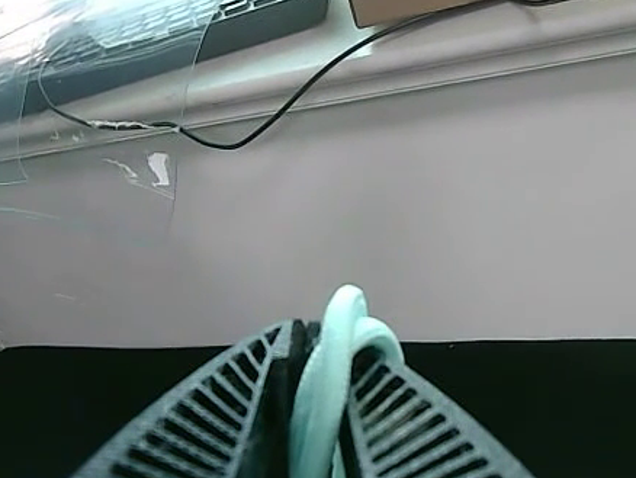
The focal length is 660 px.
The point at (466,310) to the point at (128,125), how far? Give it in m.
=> 0.292 m.
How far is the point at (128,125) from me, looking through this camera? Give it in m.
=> 0.459 m.
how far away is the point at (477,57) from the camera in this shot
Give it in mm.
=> 361 mm.
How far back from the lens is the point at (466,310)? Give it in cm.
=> 52.4 cm.
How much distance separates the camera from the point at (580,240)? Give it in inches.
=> 18.0 in.
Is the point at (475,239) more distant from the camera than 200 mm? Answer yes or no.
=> Yes.
